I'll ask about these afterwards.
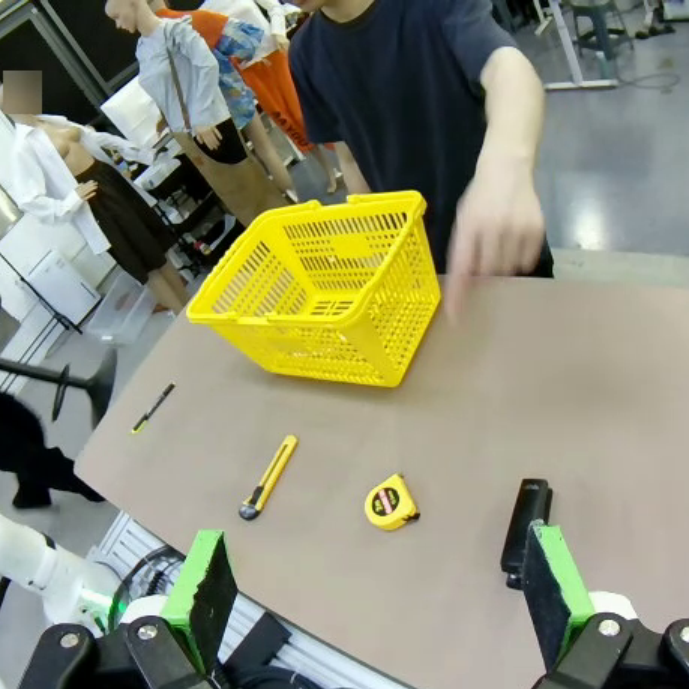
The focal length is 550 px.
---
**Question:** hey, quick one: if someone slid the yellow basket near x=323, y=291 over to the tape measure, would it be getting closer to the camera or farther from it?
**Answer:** closer

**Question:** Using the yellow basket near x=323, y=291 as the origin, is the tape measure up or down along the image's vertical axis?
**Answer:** down

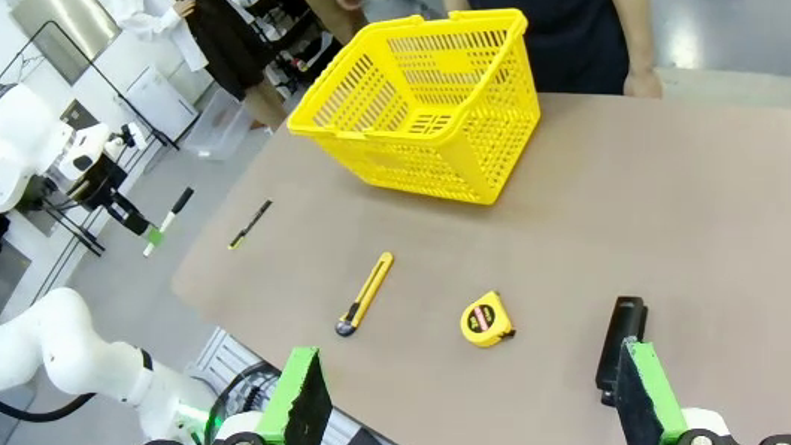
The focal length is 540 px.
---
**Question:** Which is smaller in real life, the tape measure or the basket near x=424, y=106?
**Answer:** the tape measure

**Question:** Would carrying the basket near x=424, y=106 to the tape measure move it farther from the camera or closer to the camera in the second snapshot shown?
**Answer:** closer

